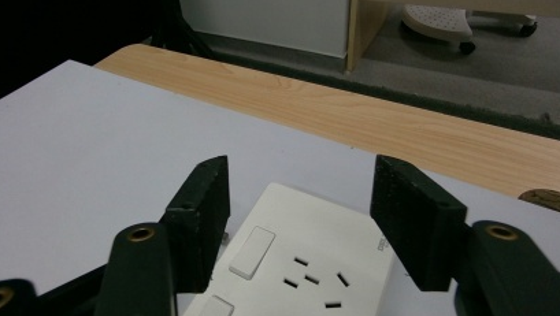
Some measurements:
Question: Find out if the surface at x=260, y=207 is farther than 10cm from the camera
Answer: Yep.

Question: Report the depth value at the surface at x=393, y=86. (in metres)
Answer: The surface at x=393, y=86 sits about 1.308m away.

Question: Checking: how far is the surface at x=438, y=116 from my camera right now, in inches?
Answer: Approximately 11.6in.

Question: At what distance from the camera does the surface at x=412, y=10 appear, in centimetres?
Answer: Looks like 153.9cm.

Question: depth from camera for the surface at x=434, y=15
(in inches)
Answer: Maybe 58.4in.

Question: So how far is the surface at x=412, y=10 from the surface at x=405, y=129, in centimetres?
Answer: The distance is about 156.0cm.

